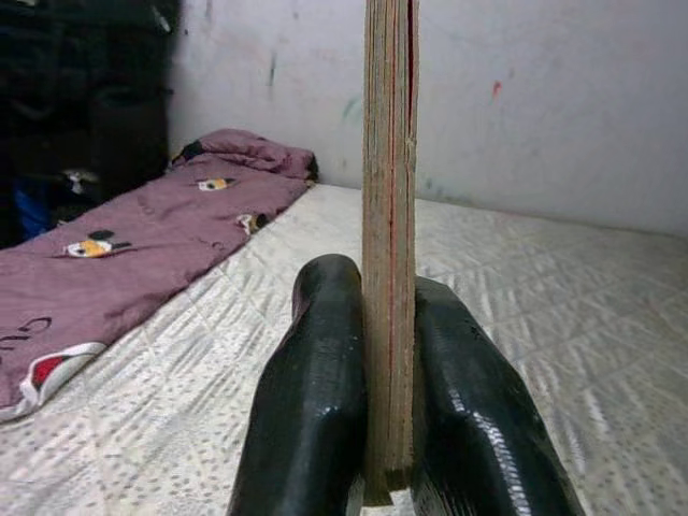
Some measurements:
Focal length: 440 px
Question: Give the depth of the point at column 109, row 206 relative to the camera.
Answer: 45.4 inches

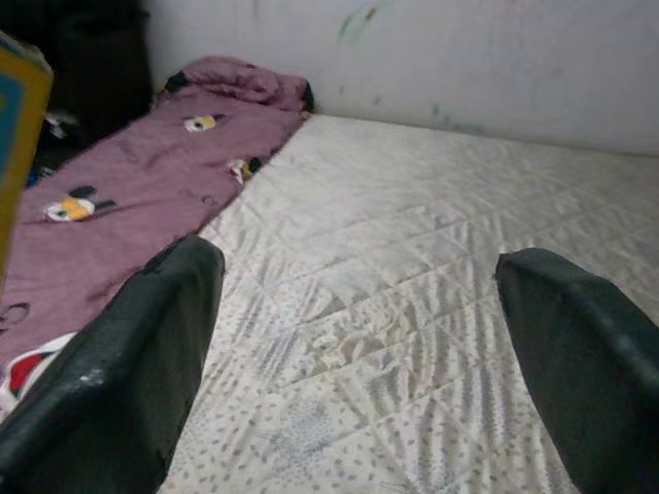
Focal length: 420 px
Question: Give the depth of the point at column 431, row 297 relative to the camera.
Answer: 27.6 inches

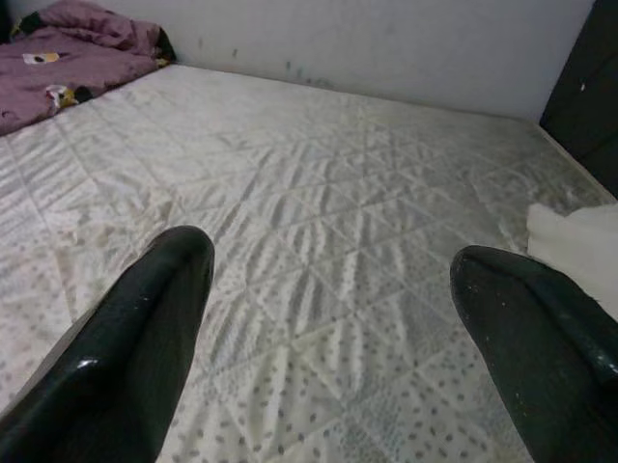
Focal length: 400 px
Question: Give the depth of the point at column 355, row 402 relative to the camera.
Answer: 15.8 inches

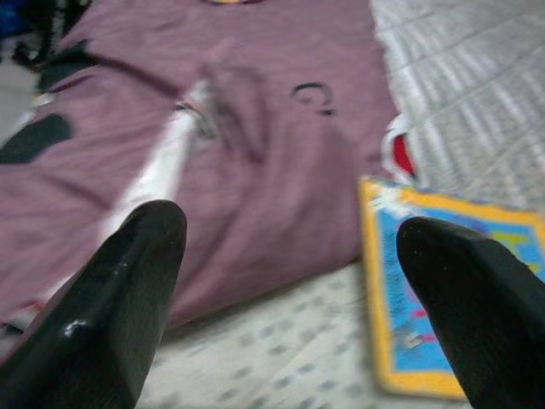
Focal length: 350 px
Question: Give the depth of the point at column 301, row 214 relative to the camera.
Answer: 9.0 inches

